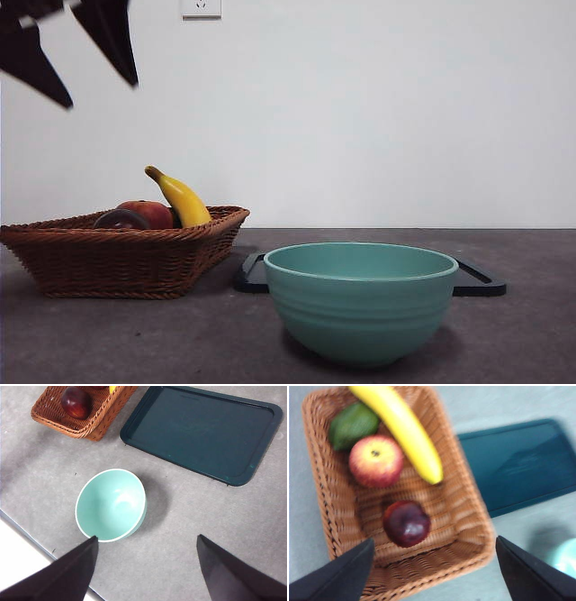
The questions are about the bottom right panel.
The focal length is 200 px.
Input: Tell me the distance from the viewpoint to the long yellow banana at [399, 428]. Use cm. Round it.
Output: 29 cm from the camera.
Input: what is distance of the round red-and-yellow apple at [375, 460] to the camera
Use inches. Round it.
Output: 10 in, roughly.
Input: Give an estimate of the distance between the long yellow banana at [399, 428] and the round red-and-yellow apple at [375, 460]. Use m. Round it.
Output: It comes to 0.07 m.
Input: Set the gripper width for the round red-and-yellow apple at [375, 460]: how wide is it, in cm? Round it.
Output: It's about 7 cm across.
